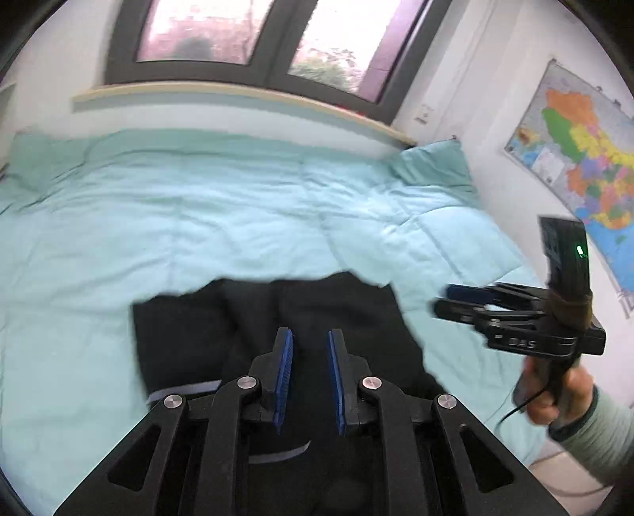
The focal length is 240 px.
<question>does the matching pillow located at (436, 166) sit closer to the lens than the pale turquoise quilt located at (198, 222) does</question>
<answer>no</answer>
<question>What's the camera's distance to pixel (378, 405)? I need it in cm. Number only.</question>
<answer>6.6</answer>
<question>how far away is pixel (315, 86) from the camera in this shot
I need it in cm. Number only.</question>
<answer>78.5</answer>
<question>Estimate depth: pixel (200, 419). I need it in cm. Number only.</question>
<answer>6.0</answer>
